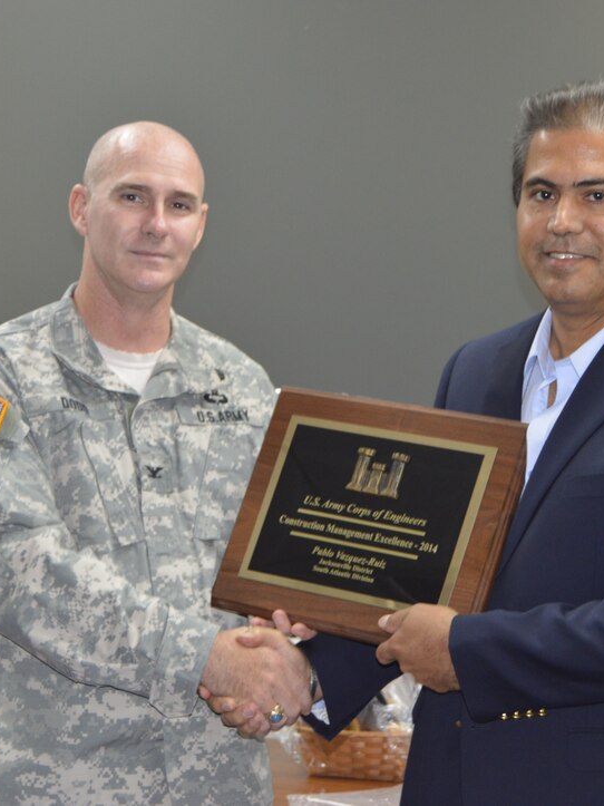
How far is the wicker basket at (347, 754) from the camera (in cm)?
289.3
